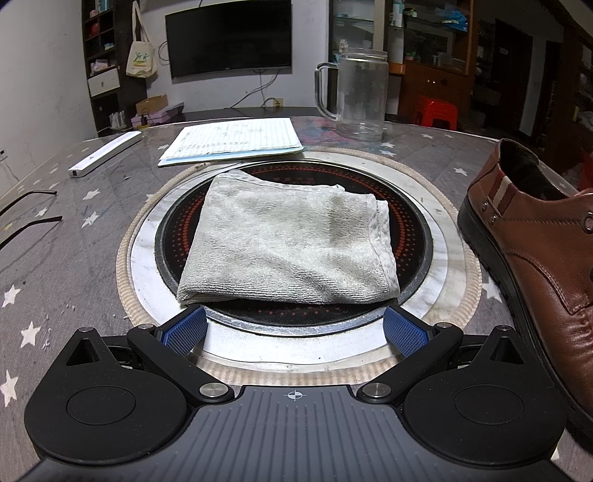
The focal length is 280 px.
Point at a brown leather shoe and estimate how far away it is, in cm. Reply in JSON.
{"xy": [530, 233], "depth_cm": 12.3}
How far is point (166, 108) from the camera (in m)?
1.903
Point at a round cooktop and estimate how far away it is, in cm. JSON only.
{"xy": [408, 228], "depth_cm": 21.7}
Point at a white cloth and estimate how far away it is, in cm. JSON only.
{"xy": [270, 241], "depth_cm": 18.9}
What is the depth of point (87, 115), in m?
1.657
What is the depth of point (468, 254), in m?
0.188
